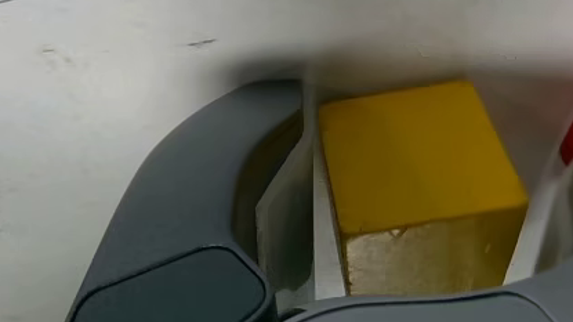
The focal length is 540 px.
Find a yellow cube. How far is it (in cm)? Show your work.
Position in the image: (419, 154)
Endpoints: (333, 206), (518, 176)
Span in the image = √((518 - 333)² + (206 - 176)²) = 187 px
True span ≈ 3.8 cm
Distance = focal length · true span / span in the image = 540 · 3.8 / 187 = 11.0 cm
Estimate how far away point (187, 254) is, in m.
0.076
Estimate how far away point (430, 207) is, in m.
0.108
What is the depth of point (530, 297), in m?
0.063
